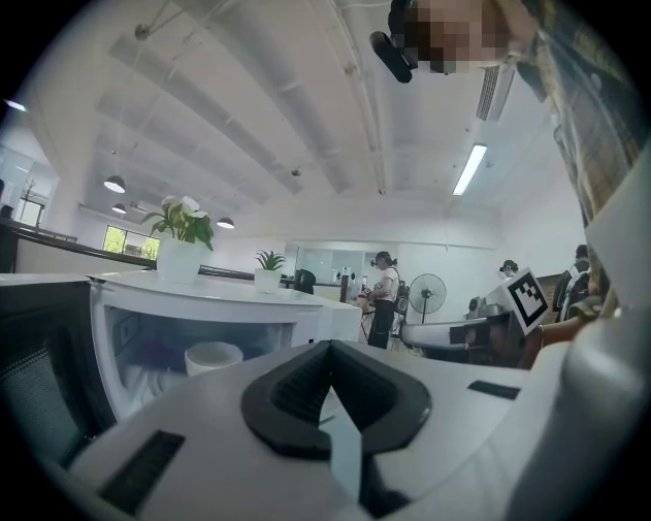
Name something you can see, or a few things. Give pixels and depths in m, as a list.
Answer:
- cup (213, 357): 0.212 m

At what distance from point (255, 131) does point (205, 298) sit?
3.596 m

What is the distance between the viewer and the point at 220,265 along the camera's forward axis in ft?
16.835

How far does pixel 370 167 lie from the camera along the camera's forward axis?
294.3cm

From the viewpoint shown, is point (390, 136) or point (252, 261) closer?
point (390, 136)

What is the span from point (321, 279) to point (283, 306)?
4.244 metres

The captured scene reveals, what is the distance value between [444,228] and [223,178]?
18.532 ft

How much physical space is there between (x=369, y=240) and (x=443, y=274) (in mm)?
1784

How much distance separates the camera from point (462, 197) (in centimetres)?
280.6

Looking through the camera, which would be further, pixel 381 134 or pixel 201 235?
pixel 381 134

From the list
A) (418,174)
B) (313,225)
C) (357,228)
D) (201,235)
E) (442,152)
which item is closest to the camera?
(201,235)

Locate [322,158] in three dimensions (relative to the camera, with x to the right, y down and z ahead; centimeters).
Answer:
(-7.0, -214.9, 291.9)

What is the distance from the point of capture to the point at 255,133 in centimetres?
241.7

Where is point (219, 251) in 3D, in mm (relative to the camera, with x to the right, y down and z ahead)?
(-4055, -354, 5276)

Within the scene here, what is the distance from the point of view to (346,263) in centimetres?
416.4

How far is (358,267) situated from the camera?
3982 mm

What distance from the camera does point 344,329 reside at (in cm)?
27.0

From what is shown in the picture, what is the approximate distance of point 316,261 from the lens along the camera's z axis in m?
4.574
